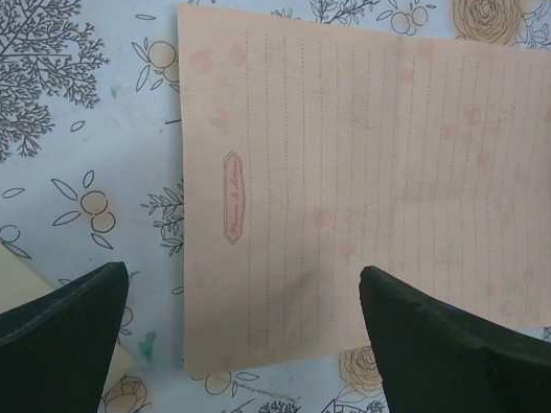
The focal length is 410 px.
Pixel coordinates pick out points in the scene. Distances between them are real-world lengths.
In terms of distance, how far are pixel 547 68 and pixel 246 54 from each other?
158mm

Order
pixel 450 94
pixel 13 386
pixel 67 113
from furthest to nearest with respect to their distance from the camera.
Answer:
pixel 450 94
pixel 67 113
pixel 13 386

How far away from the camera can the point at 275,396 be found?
0.603ft

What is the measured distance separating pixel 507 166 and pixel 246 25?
0.148 metres

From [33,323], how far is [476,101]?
0.205 meters

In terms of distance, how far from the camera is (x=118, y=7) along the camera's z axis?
14.6cm

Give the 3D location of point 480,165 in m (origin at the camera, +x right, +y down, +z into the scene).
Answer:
(0.101, -0.020, 0.209)

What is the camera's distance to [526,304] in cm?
23.1

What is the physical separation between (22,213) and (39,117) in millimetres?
35

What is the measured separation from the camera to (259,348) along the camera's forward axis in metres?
0.178

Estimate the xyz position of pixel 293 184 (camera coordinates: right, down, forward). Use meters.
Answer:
(0.007, -0.009, 0.176)

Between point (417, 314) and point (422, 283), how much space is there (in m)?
0.111

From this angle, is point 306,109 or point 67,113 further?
point 306,109

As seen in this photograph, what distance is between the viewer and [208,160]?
0.531 feet

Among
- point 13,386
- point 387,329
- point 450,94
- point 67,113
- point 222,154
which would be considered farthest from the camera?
point 450,94

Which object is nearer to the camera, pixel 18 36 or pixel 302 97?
pixel 18 36

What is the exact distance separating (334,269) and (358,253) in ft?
0.045

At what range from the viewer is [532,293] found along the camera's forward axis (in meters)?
0.231

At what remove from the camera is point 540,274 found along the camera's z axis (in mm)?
232

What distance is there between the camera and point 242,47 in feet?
0.534

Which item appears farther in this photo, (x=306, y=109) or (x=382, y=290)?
(x=306, y=109)

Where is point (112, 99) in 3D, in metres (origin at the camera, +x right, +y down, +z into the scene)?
(-0.060, -0.039, 0.148)

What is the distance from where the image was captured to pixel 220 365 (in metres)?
0.172
